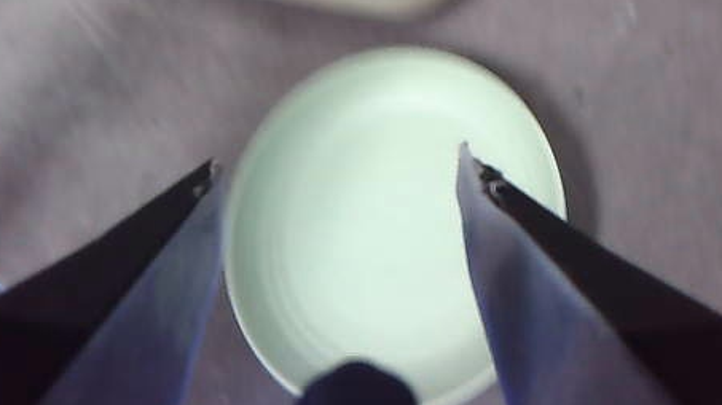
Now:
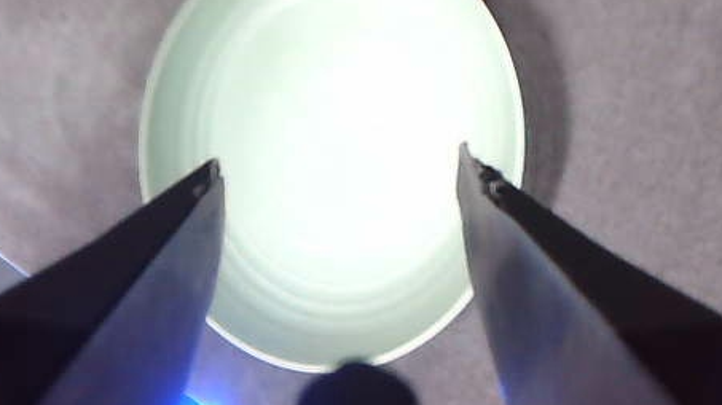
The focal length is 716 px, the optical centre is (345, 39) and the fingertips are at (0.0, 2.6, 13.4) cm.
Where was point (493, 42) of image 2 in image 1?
[537, 141]
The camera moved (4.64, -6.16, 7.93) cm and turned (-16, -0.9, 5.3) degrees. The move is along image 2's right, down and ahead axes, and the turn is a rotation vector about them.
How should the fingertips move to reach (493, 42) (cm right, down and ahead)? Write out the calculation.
Same point in image 1: (537, 141)
Lens distortion: small
With the camera's turn undone = (537, 141) rotated by (16, 0.9, -5.3) degrees = (549, -79)
Parallax in y = -79 - 42 = -121 px
Pixels from centre = -79 - 39 = -118 px
Depth = (focal length * move down - pixels from centre * move ahead) / parallax = (716 * (-6.16) - (-118) * 7.93) / (-121) = (-4410.56 - (-935.74)) / (-121) = -3474.82 / (-121) = 28.7 cm
Right of the camera = (x - centre x) * depth / focal length = (493 - 345) * 28.7 / 716 = 5.9 cm
Down from the camera = (y - centre y) * depth / focal length = (42 - 39) * 28.7 / 716 = 0.1 cm
From the fingertips = (right, down, depth) - fingertips = (5.9, 0.1, 28.7) - (0.0, 2.6, 13.4) = (5.9, -2.5, 15.3) cm
Is that point where the fingertips would close? no
